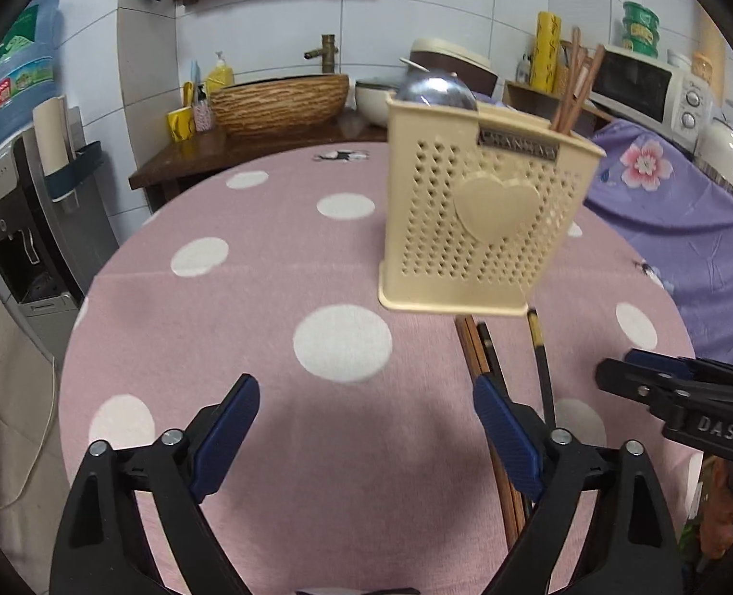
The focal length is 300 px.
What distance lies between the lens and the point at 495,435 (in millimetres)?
88

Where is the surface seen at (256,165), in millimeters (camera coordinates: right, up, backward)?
(-197, 235, -466)

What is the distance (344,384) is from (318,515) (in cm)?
8.6

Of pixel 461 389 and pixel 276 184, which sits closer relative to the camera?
pixel 461 389

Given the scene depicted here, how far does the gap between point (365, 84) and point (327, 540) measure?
0.796 meters

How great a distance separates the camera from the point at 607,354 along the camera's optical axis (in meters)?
0.200

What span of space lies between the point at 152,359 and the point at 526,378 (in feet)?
0.945

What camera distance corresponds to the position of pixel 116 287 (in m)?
0.240

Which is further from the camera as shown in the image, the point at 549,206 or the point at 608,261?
the point at 608,261

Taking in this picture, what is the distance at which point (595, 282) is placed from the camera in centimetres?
27.1

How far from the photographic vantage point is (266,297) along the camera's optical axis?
0.240 meters

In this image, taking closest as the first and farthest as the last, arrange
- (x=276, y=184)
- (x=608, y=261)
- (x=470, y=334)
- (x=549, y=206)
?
(x=549, y=206) → (x=470, y=334) → (x=608, y=261) → (x=276, y=184)

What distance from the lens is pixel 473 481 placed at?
0.140 meters

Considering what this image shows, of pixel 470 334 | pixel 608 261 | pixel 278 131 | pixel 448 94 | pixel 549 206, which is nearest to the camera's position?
pixel 448 94

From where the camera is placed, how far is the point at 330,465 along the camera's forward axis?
0.148 m

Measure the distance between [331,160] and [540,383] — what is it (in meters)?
0.465

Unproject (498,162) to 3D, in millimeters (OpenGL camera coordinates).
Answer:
(74, 75, -141)

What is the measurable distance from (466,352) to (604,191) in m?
0.661

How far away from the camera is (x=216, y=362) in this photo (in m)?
0.192

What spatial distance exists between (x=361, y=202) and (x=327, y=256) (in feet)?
0.390

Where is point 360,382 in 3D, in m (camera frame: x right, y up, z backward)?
(-0.004, -0.055, -0.189)

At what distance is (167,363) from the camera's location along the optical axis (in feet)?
0.610

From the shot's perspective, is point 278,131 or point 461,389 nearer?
point 461,389
